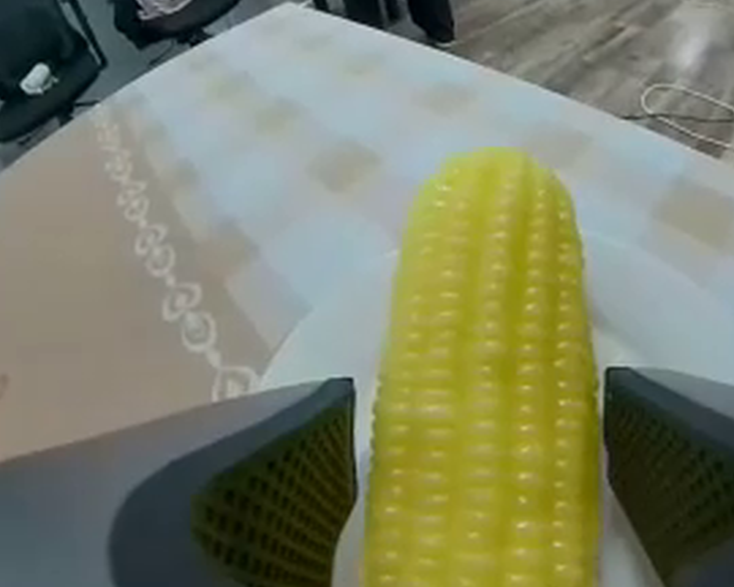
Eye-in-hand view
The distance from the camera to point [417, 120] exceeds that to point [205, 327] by 3.2 centimetres.
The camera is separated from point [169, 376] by 16.6 centimetres.
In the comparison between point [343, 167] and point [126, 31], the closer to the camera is point [343, 167].
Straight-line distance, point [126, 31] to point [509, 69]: 176.5 centimetres.
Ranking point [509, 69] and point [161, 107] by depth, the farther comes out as point [509, 69].
